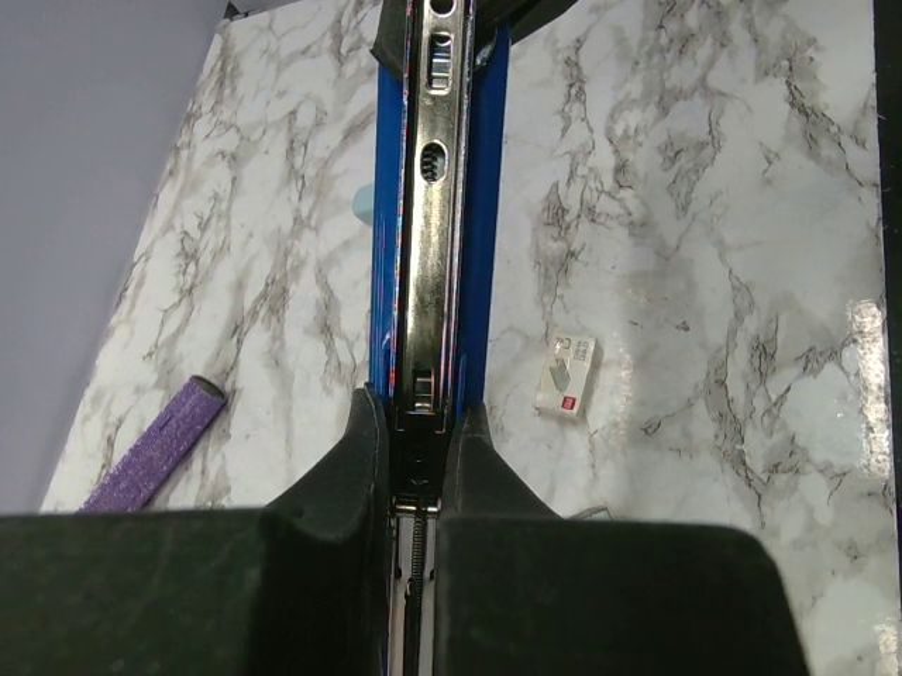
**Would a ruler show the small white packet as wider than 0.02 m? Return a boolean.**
true

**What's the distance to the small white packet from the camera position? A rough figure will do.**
0.36 m

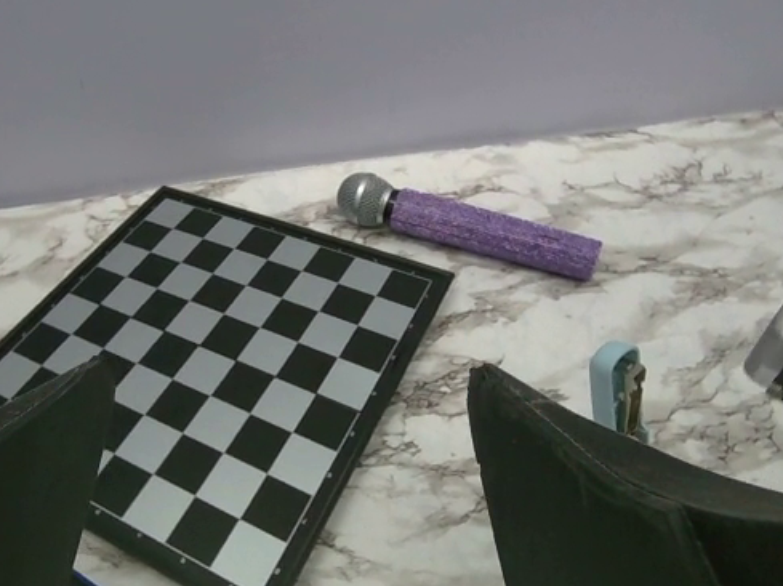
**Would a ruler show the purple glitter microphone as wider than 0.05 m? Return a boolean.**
false

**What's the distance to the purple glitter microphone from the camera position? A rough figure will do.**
0.58 m

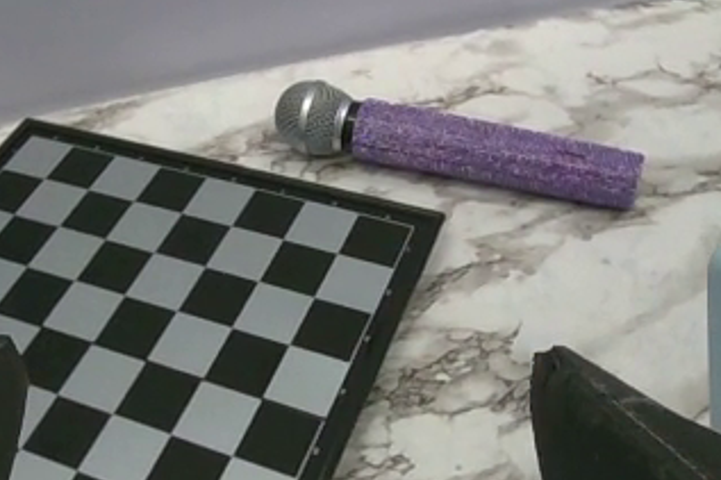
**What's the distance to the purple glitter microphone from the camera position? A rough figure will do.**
0.58 m

